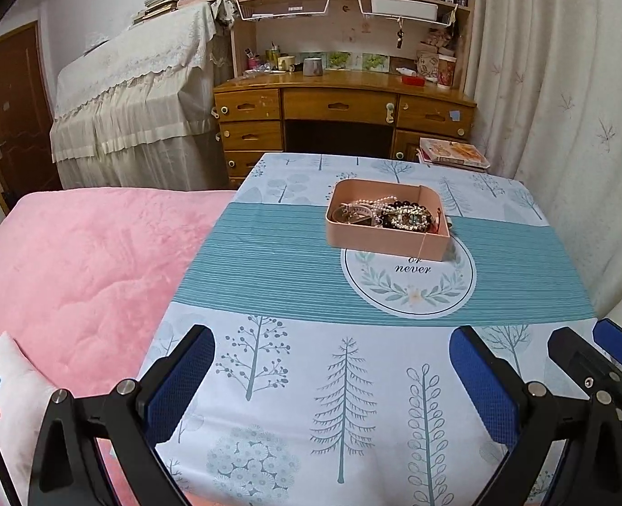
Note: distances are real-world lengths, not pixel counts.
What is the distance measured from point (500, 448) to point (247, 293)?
1.183ft

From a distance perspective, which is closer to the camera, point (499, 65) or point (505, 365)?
point (505, 365)

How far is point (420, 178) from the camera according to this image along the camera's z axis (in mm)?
548

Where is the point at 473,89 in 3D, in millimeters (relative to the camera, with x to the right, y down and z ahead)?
(735, -751, 957)

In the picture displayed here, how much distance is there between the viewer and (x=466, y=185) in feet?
1.74

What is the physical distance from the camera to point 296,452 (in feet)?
0.71

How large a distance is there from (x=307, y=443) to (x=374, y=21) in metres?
1.75

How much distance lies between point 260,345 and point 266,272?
11.1 cm

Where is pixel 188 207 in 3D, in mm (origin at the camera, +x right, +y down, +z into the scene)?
(-346, -124, 725)

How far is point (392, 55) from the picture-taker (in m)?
1.24

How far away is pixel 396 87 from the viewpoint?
984mm

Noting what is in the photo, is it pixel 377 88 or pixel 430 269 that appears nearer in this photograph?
pixel 430 269

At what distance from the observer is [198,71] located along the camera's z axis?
42.30 inches

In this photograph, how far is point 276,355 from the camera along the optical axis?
0.29m

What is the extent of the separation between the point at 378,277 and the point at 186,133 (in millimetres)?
1225

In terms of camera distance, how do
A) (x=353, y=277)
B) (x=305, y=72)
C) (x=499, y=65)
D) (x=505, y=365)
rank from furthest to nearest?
(x=305, y=72) > (x=499, y=65) > (x=353, y=277) > (x=505, y=365)

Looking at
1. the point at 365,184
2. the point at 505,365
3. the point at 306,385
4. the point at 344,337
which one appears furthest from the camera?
the point at 365,184

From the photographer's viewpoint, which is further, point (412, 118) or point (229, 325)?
point (412, 118)

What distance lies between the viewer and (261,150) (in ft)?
4.21

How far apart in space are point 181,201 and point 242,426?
2.258 feet

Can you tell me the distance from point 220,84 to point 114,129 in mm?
666

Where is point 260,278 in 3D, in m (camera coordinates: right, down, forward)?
(-0.069, 0.034, 0.377)

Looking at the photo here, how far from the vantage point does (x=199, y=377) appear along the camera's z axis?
9.6 cm
